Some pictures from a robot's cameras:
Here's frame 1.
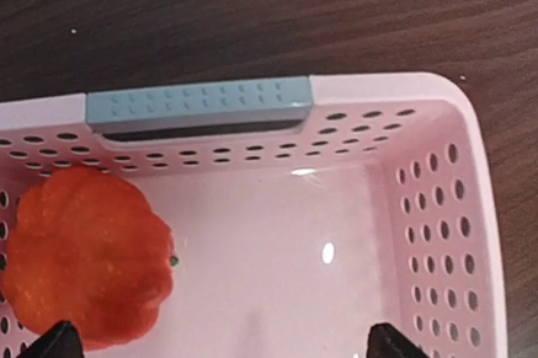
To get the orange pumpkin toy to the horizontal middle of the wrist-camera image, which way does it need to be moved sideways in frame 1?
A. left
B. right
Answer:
B
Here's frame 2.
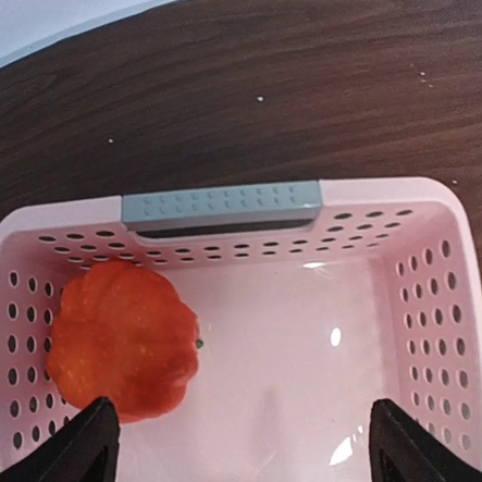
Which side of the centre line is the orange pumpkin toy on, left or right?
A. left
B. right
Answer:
A
